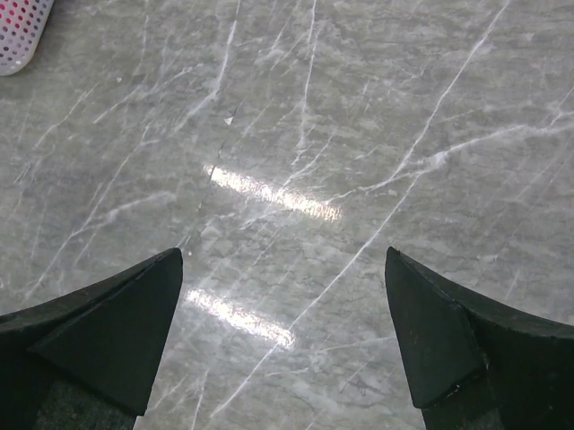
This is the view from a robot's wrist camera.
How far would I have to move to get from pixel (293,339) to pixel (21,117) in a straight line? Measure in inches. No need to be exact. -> My estimate is 19 inches.
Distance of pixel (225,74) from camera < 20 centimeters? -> No
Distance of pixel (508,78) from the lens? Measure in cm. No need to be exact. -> Approximately 34 centimeters.
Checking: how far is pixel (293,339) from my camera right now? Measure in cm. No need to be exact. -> It's about 36 centimeters away.
